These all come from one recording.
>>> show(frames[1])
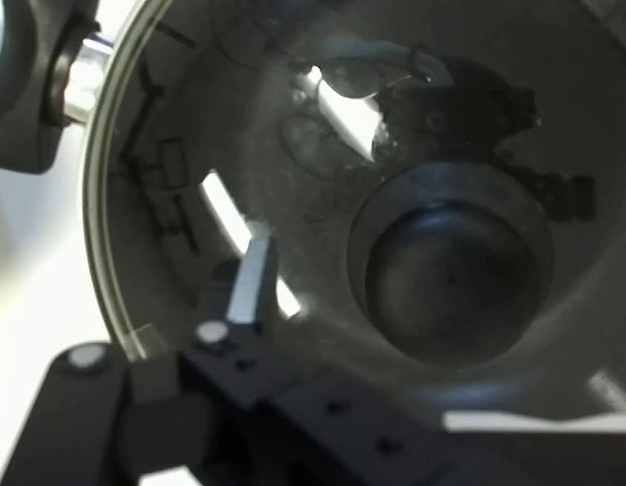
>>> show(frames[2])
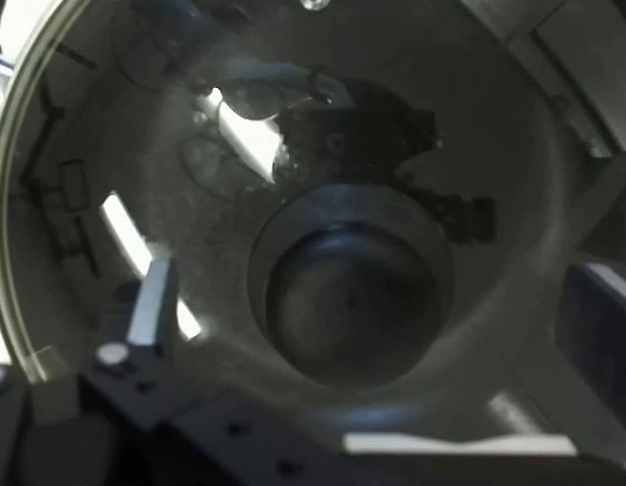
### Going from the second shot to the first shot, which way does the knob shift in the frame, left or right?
Right

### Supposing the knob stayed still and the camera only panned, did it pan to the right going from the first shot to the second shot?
Yes

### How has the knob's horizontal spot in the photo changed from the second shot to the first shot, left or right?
Right

